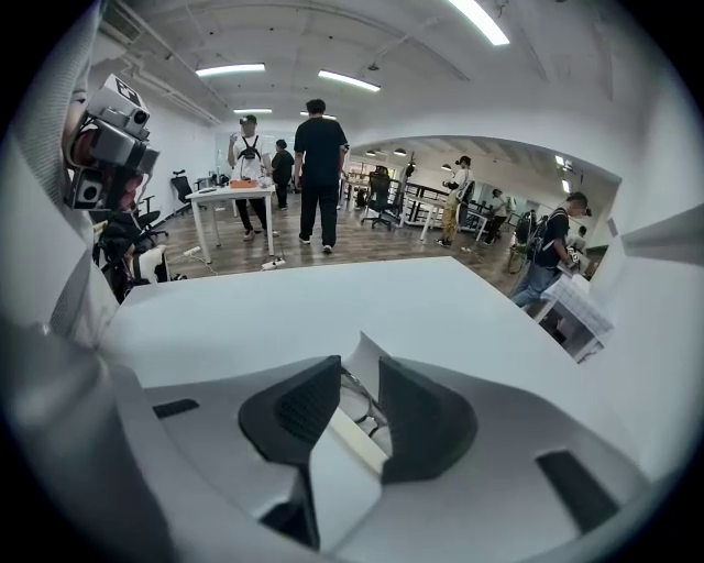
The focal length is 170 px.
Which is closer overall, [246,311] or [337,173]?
[246,311]

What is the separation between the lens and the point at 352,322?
0.924 ft

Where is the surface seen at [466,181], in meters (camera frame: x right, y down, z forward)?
(1.964, -1.736, 2.430)

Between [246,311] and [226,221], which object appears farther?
[226,221]

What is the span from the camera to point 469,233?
15.130ft

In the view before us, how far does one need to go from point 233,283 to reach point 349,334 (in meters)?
0.266

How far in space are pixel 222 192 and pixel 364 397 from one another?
1879mm

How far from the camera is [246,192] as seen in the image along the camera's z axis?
132.1 centimetres

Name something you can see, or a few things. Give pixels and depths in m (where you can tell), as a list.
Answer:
- case (370, 357): 0.202 m
- thin dark glasses (361, 404)

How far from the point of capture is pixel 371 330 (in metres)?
0.274

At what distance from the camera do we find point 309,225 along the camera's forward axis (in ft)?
6.765

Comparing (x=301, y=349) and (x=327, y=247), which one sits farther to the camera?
(x=327, y=247)

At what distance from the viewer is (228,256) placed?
1.700m

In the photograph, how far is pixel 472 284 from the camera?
46.8 cm

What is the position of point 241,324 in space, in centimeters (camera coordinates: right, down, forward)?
(-19.1, 7.7, 23.3)

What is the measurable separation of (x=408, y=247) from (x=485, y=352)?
260.3cm

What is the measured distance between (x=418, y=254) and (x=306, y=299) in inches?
99.39

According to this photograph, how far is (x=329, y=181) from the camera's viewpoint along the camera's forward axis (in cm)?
168.0
